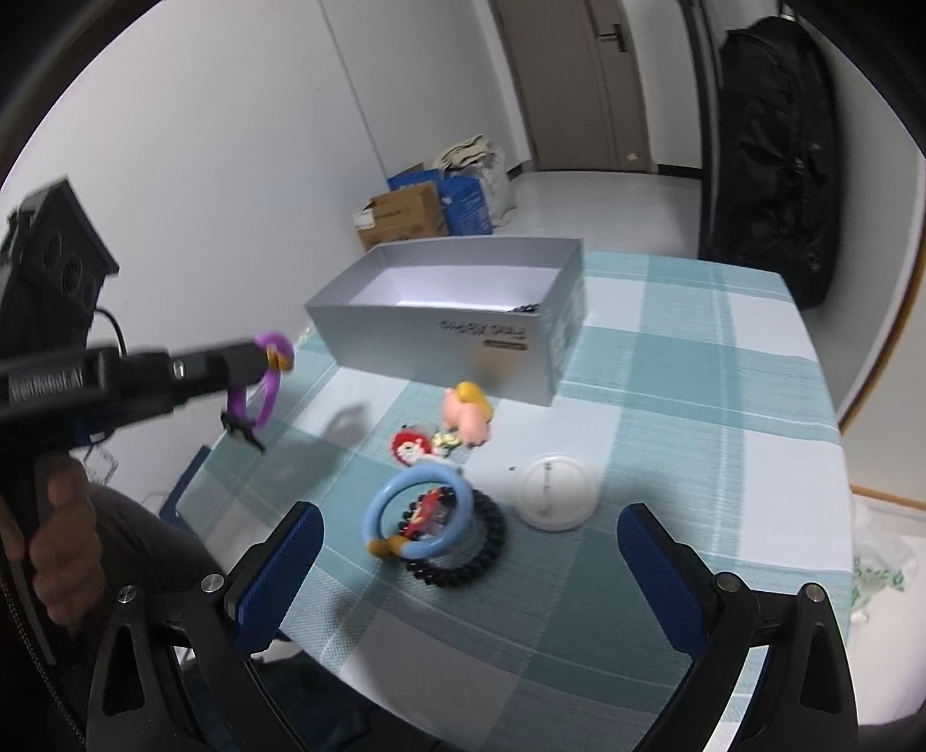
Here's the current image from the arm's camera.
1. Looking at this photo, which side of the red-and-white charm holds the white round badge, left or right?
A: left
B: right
B
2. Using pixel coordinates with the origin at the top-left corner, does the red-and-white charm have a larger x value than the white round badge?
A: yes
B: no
B
